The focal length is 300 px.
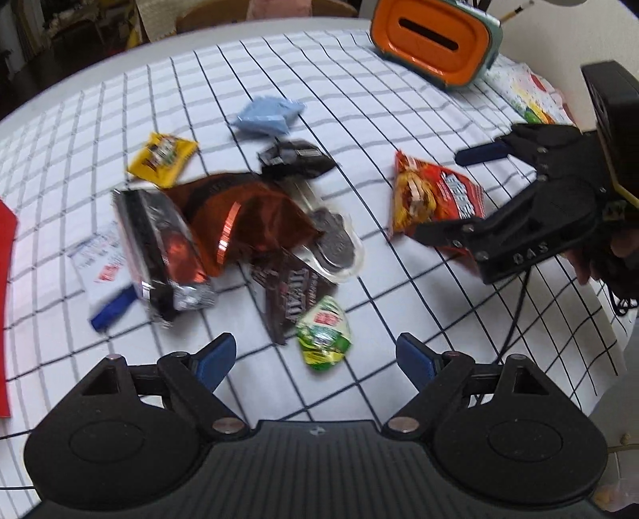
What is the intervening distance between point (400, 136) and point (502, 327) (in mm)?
226

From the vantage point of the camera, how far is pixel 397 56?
0.38 m

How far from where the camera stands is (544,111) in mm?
404

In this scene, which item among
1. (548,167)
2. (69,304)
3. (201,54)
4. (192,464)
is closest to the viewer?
(192,464)

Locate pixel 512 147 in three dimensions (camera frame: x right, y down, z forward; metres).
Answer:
(0.160, -0.097, 0.191)

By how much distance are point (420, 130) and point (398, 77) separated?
0.13 m

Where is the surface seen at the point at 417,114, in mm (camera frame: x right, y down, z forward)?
(129, -194, 332)

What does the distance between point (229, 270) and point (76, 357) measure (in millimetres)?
140

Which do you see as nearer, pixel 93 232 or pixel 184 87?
pixel 93 232

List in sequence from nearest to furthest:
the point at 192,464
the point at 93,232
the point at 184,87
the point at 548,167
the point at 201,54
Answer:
the point at 192,464 → the point at 548,167 → the point at 93,232 → the point at 184,87 → the point at 201,54

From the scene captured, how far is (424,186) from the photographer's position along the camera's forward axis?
22.4 centimetres

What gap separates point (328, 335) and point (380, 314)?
48mm

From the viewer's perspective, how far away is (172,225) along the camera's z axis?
0.19m

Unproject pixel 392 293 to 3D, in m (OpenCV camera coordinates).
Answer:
(0.057, 0.020, 0.218)

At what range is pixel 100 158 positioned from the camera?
0.790ft

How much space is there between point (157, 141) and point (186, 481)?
269 mm

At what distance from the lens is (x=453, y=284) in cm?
22.8

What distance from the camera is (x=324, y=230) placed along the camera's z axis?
0.22 metres

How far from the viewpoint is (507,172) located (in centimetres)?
29.8

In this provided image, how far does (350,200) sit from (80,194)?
0.26 meters

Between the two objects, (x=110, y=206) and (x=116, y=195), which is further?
(x=110, y=206)

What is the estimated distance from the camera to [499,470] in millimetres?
38

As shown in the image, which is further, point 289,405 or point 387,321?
point 387,321
